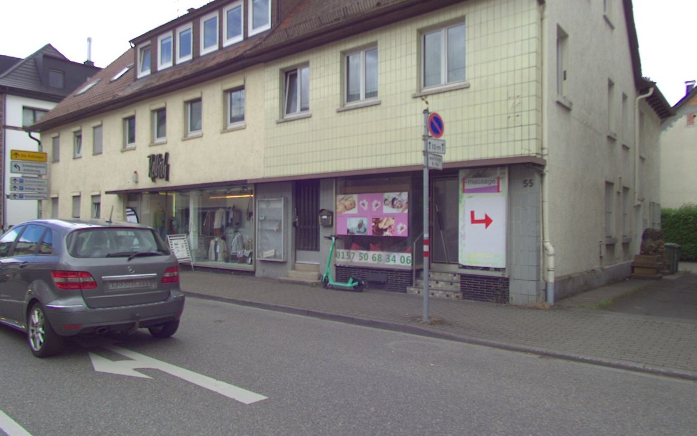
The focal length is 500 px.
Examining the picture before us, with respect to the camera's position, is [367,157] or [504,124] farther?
[367,157]

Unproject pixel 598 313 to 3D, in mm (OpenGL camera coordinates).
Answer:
(4106, -1527, -8710)

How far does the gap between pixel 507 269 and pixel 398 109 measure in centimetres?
388

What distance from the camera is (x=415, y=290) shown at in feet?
33.8

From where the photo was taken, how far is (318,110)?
1206cm

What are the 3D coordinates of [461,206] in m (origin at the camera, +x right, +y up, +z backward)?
(2.35, 0.24, -10.73)

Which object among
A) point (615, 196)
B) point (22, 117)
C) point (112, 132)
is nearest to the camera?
point (615, 196)

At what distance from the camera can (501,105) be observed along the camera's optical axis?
9413mm

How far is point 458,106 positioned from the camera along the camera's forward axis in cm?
988

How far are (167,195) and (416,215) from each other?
1033cm

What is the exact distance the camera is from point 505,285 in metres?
9.32

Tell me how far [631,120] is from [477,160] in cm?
981

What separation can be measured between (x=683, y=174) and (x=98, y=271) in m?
36.9

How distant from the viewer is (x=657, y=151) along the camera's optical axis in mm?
21017

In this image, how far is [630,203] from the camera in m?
16.2

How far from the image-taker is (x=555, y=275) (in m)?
9.13

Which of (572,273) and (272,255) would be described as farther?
(272,255)

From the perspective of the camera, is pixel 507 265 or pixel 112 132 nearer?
pixel 507 265

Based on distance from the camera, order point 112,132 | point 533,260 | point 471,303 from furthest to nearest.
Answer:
point 112,132 → point 471,303 → point 533,260

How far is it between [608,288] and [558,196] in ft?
13.7

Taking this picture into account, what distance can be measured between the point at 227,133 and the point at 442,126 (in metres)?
6.68

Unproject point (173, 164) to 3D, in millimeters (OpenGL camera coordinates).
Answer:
(-5717, 1697, -15751)

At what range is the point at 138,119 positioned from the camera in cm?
1709
